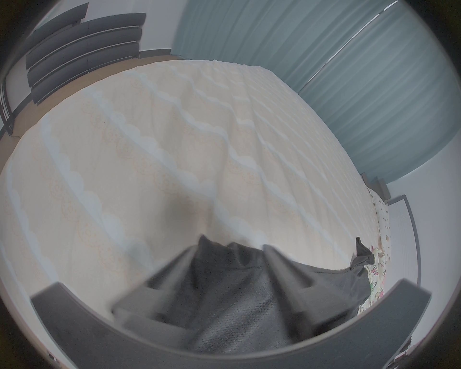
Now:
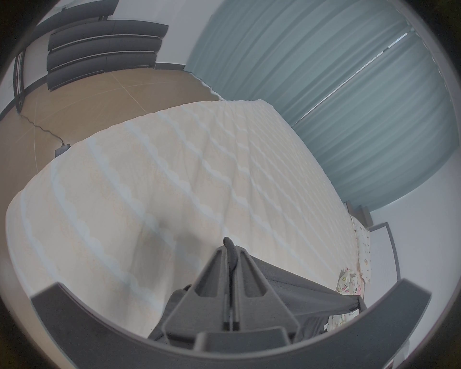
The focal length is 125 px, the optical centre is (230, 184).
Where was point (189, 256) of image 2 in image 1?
[153, 262]
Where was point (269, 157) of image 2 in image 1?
[277, 114]
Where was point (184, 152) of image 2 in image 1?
[153, 102]
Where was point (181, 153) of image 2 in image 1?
[147, 103]
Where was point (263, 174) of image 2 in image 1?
[274, 131]
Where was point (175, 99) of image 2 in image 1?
hidden
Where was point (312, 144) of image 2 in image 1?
[320, 112]
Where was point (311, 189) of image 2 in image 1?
[330, 155]
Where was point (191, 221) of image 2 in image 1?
[156, 197]
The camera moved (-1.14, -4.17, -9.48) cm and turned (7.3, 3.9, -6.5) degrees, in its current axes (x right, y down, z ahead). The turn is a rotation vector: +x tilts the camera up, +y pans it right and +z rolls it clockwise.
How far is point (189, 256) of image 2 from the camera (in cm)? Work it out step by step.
Same point in image 1: (153, 262)
Lens distortion: too large to triangulate
Estimated depth ≈ 16.0 cm
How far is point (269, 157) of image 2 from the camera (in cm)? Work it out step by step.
Same point in image 1: (277, 114)
Lens distortion: too large to triangulate
Estimated depth ≈ 43.0 cm
